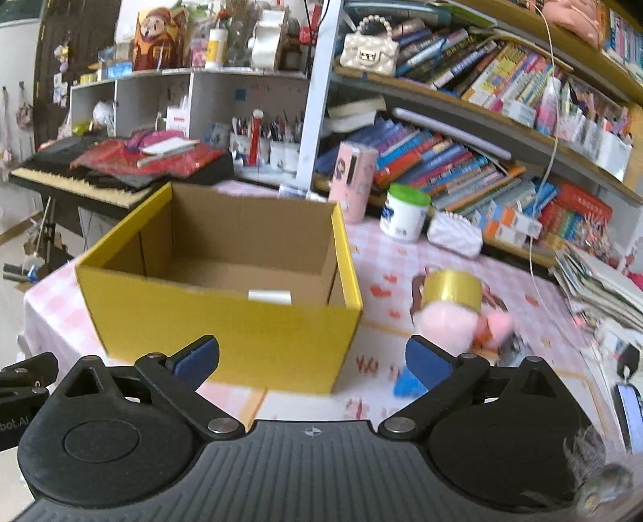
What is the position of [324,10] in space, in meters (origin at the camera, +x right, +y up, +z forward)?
(0.028, 0.558, 0.474)

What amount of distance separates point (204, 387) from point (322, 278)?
227 mm

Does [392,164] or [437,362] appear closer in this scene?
[437,362]

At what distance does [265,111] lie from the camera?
91.6 centimetres

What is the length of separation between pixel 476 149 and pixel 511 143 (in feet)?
0.420

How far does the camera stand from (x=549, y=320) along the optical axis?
443 mm

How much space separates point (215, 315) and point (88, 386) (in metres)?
0.143

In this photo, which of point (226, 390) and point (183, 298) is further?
point (226, 390)

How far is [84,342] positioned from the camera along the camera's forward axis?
25.8 centimetres

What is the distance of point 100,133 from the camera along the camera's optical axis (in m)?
0.911

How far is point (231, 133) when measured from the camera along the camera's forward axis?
88.5 centimetres

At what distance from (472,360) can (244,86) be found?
3.569 ft

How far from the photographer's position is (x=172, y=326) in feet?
0.719

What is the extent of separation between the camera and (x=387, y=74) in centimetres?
53.2

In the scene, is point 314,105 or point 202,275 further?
point 314,105

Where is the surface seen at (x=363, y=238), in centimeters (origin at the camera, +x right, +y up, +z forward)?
(10.2, 5.6, 57.8)

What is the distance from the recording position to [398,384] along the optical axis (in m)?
0.282

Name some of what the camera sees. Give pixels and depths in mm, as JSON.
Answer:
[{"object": "white quilted pouch", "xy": [454, 237], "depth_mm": 575}, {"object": "pink plush toy", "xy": [446, 325], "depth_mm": 292}, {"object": "pink cylinder", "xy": [354, 181], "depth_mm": 576}, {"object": "gold tape roll", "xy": [452, 291], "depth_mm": 334}, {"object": "yellow cardboard box", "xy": [217, 325], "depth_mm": 217}, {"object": "green-lidded white jar", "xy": [404, 213], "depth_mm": 564}]
